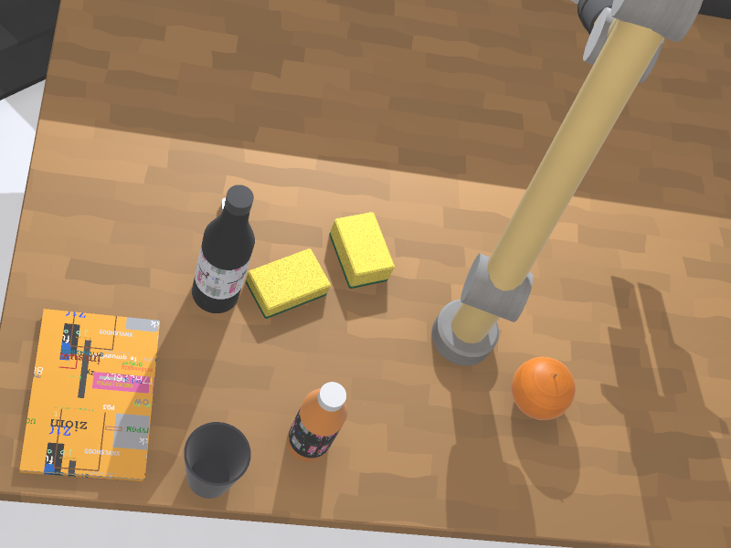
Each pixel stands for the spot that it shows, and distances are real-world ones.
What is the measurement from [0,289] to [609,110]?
4.948ft

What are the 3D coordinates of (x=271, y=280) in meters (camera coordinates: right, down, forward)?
(-0.118, 0.009, 1.461)

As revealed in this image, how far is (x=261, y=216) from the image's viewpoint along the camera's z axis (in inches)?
60.47

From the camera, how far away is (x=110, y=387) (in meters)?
1.36

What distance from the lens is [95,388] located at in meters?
1.36

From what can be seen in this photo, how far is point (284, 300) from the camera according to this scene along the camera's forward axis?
1452mm

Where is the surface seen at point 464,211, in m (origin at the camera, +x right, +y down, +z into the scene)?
(0.138, -0.087, 1.616)

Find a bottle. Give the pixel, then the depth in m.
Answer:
(318, 422), 1.292 m

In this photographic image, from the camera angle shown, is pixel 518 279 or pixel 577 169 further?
pixel 518 279

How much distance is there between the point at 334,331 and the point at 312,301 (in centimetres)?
4.9

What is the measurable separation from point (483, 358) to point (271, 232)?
0.32 m

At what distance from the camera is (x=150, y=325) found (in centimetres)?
141.4

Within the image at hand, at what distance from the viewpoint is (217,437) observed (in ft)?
4.34

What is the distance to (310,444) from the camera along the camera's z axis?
4.390 ft

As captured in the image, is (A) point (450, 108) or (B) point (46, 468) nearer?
(B) point (46, 468)

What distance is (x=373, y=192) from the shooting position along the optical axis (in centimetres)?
159.6

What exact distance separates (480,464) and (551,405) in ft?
0.38

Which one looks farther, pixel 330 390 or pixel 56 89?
pixel 56 89
